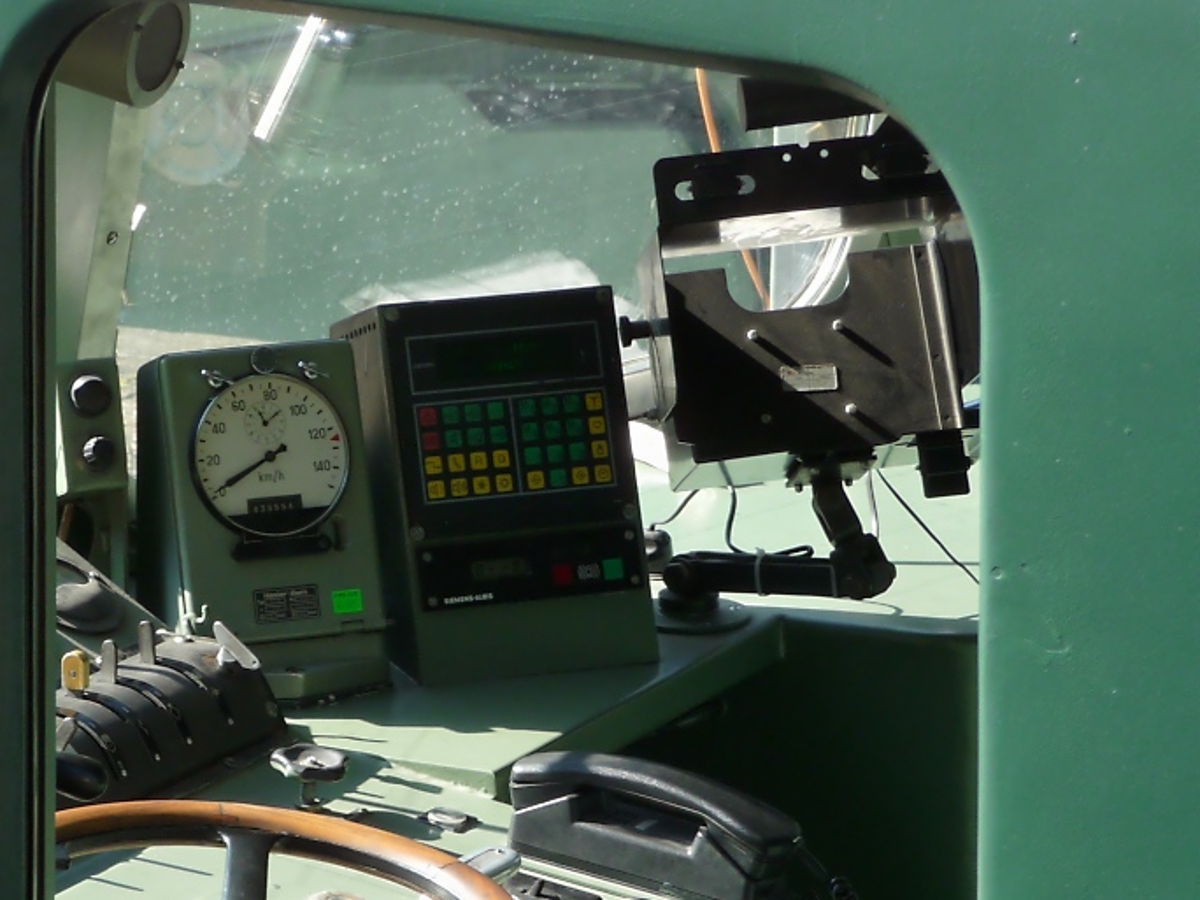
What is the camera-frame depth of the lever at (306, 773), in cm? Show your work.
Edge pixels: (269, 762), (348, 763)
Actual size across the line of sight ≈ 5.9 cm
Apparent size = √((348 - 269)² + (763 - 762)²) = 79 px
Focal length ≈ 6630 px
Depth = focal length × actual size / apparent size = 6630 × 5.9 / 79 = 495.2 cm
